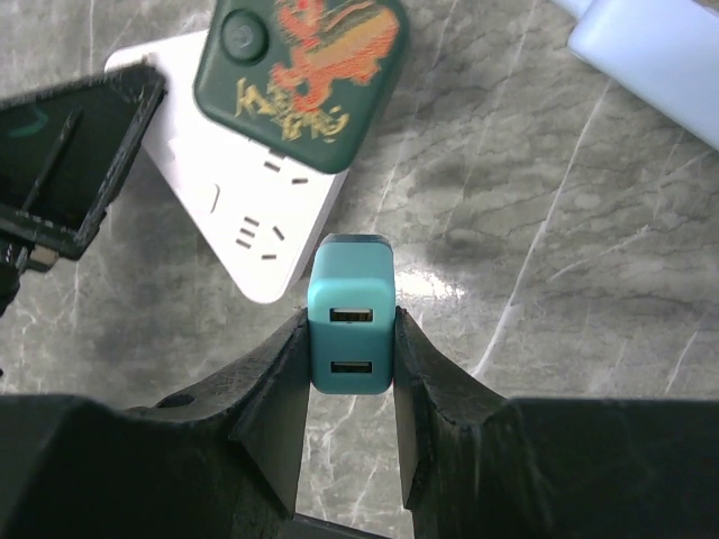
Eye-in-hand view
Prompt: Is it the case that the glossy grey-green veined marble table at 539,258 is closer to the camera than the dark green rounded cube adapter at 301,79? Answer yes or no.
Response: No

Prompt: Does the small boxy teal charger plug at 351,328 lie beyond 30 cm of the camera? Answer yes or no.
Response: No

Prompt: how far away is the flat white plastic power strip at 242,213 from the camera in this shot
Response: That's 21 cm.

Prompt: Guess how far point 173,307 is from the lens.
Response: Depth: 29 cm.

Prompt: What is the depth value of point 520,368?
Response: The camera is 22 cm from point 520,368.

